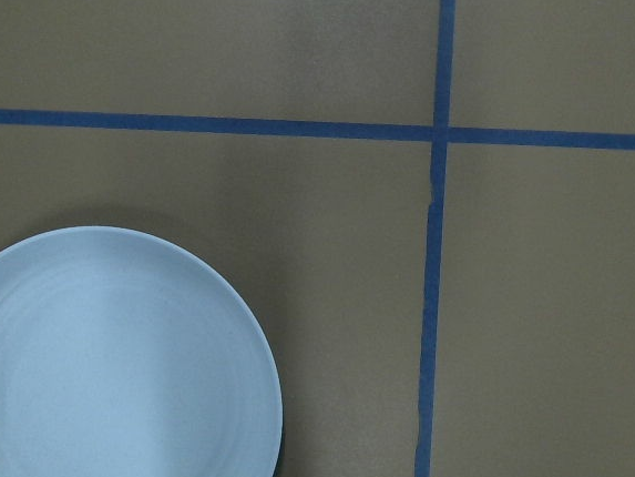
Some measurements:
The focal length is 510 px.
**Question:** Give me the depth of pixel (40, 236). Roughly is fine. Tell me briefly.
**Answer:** From the viewpoint of this photo, pixel (40, 236) is 31 centimetres away.

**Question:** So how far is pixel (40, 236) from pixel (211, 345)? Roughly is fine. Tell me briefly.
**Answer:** The distance from pixel (40, 236) to pixel (211, 345) is 12 centimetres.

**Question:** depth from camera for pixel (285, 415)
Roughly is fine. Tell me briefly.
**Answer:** The estimated depth of pixel (285, 415) from the camera is 33 centimetres.

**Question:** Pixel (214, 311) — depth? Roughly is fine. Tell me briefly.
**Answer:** Measured from the camera, pixel (214, 311) is 32 centimetres away.

